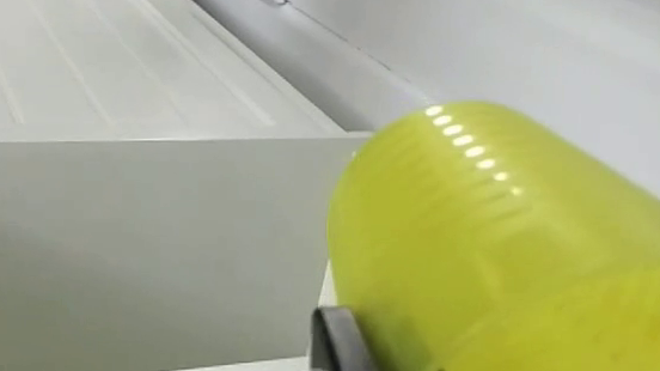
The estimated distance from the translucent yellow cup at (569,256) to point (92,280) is 21.3in.
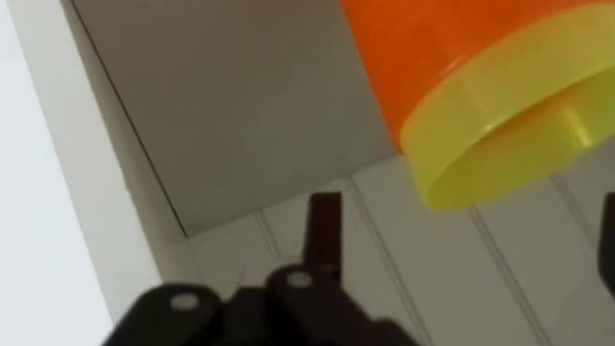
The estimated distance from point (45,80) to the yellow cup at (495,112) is 4.1in.
